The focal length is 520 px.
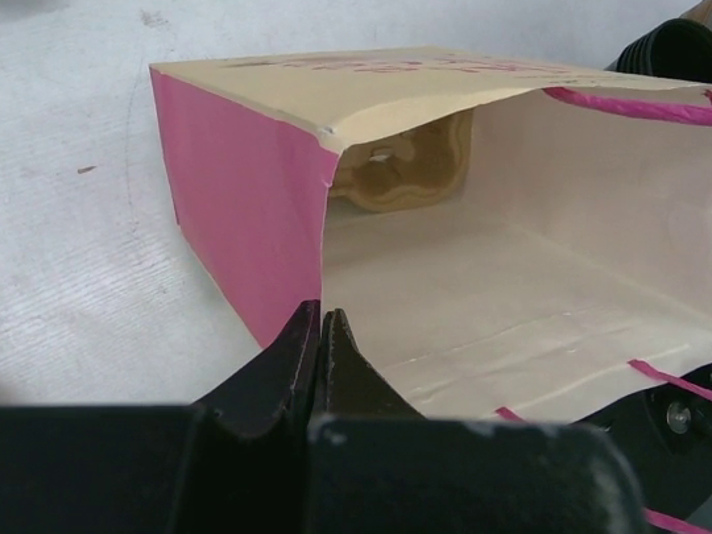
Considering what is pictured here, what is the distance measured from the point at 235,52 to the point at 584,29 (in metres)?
0.367

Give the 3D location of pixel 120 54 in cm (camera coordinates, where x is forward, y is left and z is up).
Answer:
(37.5, 17.5, 15.8)

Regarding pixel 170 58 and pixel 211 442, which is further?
pixel 170 58

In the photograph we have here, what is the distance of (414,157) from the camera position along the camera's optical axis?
381 mm

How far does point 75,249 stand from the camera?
350mm

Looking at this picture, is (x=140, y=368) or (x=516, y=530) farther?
(x=140, y=368)

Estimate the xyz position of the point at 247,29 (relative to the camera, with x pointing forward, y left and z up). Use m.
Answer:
(0.412, 0.088, 0.192)

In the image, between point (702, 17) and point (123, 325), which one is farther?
point (702, 17)

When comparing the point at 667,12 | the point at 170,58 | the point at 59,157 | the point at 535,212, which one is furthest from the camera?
the point at 667,12

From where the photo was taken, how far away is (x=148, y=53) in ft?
1.255

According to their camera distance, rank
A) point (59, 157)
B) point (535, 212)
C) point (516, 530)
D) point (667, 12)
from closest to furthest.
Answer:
point (516, 530), point (535, 212), point (59, 157), point (667, 12)

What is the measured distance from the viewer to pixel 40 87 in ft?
1.161

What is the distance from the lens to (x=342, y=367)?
96 mm

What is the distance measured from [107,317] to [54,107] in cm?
15.3

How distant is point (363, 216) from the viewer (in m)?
0.380

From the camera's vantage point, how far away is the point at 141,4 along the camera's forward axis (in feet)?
1.262

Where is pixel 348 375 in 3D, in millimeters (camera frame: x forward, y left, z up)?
(93, 1, -19)

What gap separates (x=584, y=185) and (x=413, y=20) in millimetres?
260

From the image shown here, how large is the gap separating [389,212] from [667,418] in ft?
1.153

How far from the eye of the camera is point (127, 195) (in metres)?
0.366

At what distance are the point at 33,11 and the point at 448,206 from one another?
33.2 cm

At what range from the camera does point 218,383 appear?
37.3cm

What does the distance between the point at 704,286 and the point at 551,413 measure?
4.12 inches
